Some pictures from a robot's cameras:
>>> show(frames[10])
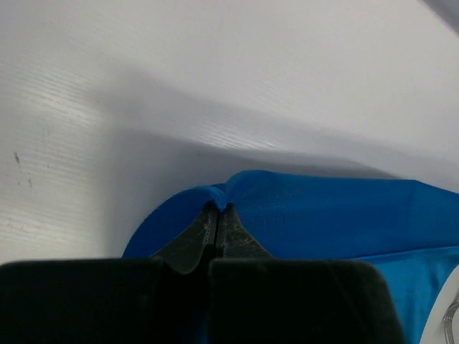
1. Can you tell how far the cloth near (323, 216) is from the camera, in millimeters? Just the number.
287
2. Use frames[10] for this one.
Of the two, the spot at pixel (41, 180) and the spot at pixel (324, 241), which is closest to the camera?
spot at pixel (41, 180)
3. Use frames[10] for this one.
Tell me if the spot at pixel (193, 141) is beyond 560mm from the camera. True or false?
false
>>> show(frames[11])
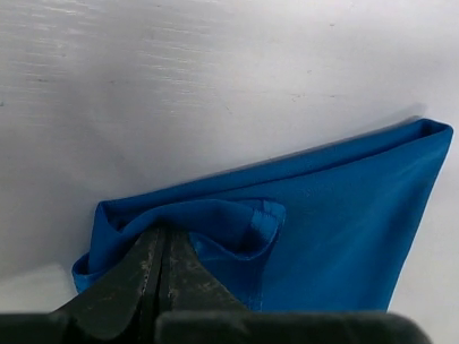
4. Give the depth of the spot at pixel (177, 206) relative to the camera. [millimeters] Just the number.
144
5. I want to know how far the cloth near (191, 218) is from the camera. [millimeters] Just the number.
149
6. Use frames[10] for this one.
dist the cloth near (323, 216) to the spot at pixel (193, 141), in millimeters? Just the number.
151
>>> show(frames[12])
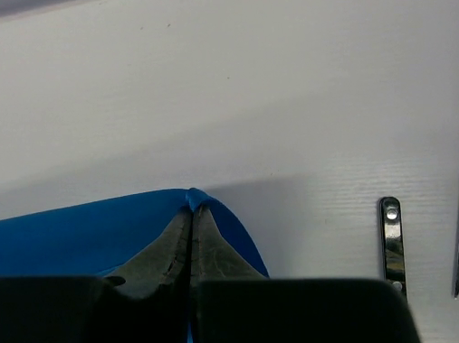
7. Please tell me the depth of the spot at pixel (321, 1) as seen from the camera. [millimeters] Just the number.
271
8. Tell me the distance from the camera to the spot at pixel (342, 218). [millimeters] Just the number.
256
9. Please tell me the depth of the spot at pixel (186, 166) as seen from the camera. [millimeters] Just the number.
279
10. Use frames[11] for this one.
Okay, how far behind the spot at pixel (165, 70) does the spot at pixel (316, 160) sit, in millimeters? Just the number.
53
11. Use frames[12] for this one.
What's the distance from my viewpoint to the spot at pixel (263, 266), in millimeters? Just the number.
259
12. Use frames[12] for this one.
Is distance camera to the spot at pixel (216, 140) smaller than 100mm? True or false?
false
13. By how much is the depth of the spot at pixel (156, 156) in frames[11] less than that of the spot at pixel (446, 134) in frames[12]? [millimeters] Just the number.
110
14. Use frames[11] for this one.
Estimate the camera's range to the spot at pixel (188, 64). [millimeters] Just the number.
130
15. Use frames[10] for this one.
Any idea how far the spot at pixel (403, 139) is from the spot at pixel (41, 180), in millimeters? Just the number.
386
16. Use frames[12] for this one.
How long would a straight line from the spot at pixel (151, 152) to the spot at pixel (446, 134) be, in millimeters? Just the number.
213
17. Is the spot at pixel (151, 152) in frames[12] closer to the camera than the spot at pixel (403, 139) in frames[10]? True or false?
true
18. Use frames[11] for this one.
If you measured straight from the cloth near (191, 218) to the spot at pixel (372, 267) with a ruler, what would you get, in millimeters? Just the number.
124
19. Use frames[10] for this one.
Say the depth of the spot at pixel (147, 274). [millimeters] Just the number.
35
